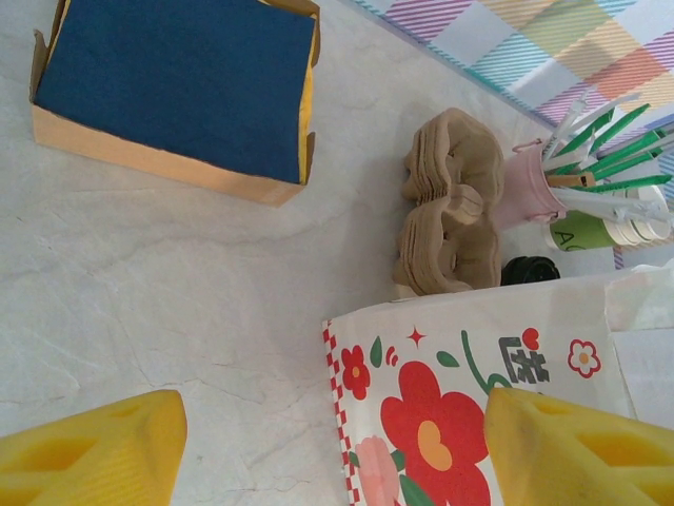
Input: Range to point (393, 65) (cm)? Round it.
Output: 55 cm from the camera.
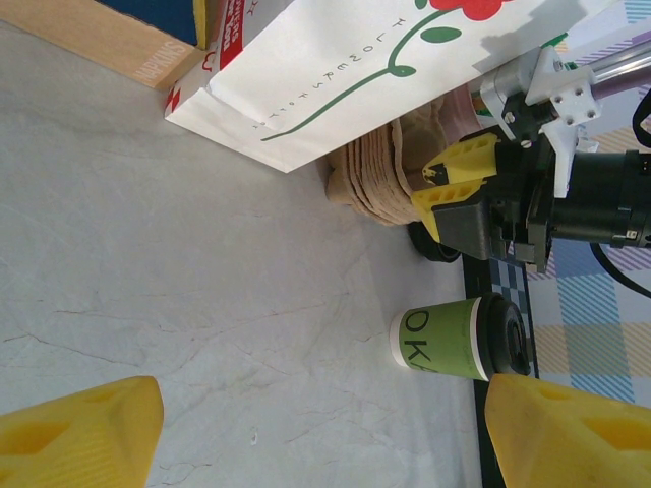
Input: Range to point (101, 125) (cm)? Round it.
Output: 24 cm from the camera.
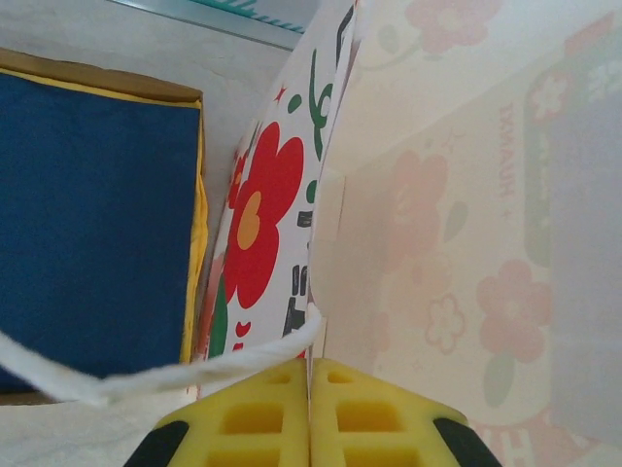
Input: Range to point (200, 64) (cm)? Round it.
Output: 34 cm from the camera.
